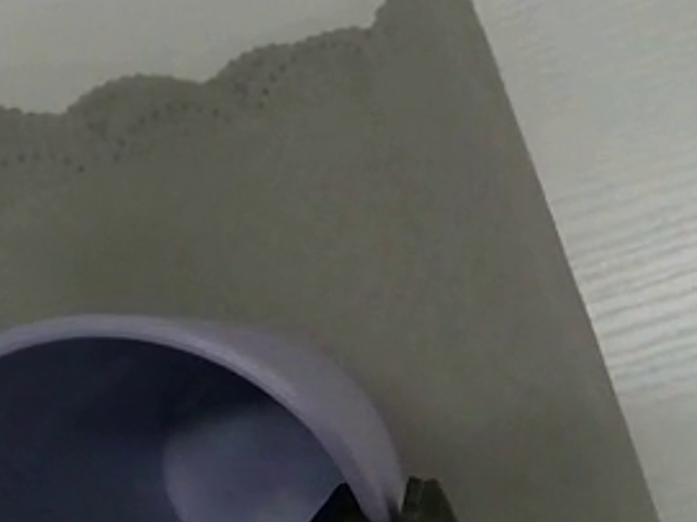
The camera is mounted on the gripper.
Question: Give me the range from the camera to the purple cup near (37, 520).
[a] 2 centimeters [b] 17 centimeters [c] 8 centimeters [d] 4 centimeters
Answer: [b]

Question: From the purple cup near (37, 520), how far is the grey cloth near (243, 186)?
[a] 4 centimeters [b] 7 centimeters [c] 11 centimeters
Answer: [c]

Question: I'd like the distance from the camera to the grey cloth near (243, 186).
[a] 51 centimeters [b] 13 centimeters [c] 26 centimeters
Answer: [c]

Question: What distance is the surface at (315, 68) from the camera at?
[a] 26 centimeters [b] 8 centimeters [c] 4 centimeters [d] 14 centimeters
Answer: [a]

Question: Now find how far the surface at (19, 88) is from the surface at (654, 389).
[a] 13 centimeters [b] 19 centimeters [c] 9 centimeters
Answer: [b]

